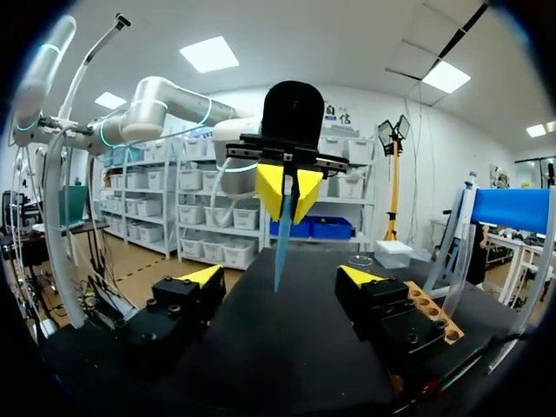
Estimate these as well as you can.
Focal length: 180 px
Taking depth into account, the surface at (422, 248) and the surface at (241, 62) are three hundred seventy-one centimetres apart.
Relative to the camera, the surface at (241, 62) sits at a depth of one hundred eighty-four centimetres.
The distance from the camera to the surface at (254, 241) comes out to two hundred twenty-three centimetres.
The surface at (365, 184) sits two hundred thirteen centimetres from the camera.
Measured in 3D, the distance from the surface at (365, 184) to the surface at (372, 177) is fourteen centimetres.
